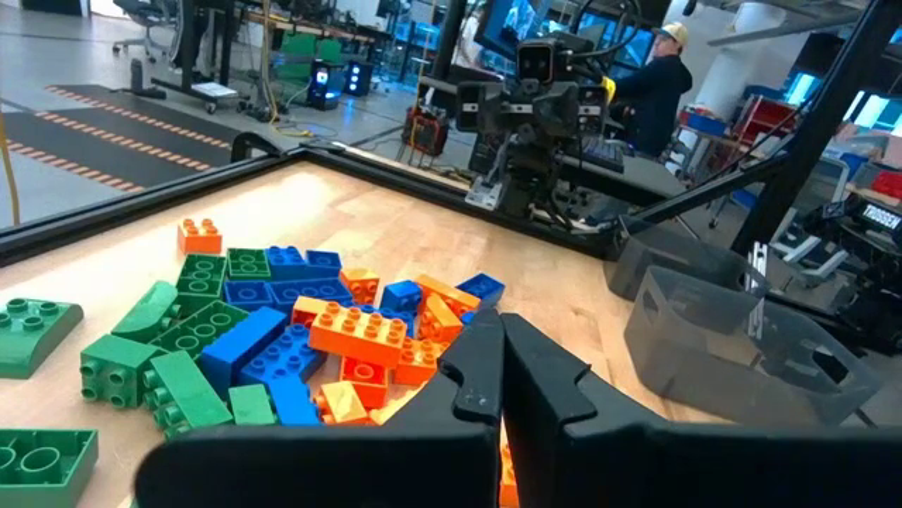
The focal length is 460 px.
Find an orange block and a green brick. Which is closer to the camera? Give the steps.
Orange block: at (355, 333), depth: about 31.3 cm
Green brick: at (186, 407), depth: about 23.3 cm
Compare the depths: 23.3 < 31.3
Closer: green brick
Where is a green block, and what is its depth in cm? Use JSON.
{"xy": [38, 322], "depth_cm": 27.3}
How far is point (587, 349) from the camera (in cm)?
45.8
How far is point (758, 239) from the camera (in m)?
0.722
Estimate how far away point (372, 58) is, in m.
4.282
